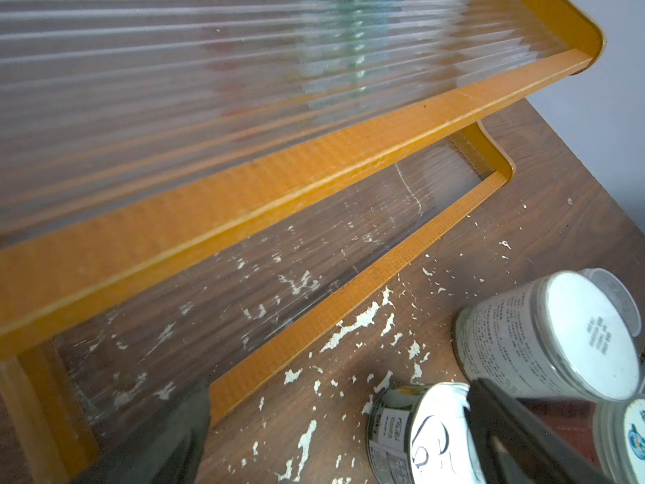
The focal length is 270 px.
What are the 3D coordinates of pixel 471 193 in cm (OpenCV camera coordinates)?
(18.6, -5.6, 32.7)

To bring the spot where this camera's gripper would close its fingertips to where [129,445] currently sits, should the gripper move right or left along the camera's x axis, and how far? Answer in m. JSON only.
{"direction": "left", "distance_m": 0.051}

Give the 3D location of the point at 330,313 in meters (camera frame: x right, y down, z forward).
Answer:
(0.007, 0.053, 0.216)

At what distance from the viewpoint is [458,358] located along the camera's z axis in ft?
0.831

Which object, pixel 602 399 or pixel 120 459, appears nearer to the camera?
pixel 120 459

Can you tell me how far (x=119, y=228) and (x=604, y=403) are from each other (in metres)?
0.302

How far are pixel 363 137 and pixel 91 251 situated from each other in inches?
3.62

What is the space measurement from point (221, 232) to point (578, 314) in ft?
0.803

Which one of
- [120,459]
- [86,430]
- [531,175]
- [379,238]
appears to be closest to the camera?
[120,459]

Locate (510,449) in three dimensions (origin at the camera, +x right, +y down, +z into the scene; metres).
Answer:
(0.051, 0.052, 0.071)

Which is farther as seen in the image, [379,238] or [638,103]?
[638,103]

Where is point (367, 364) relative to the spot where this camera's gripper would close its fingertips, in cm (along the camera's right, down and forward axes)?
(3.4, 4.8, 13.4)

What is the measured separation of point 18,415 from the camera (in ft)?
0.445

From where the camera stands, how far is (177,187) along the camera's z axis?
79mm

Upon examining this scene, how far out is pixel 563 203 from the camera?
417 mm

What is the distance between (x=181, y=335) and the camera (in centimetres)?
20.1

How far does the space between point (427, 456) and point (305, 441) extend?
0.277 feet

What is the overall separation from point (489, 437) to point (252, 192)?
10.0 centimetres

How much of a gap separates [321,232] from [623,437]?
25.5cm

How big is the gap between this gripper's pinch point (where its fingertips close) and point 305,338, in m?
0.109

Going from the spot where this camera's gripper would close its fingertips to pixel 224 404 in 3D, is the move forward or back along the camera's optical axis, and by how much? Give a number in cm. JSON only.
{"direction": "forward", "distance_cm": 7.7}

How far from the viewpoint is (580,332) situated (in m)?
0.181

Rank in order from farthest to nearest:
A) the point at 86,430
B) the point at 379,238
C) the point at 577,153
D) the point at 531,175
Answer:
the point at 577,153 → the point at 531,175 → the point at 379,238 → the point at 86,430

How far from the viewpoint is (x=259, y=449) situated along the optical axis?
0.187 m

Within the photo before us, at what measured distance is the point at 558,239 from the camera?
0.376 metres

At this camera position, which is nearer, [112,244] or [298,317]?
[112,244]

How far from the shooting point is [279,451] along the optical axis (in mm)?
190
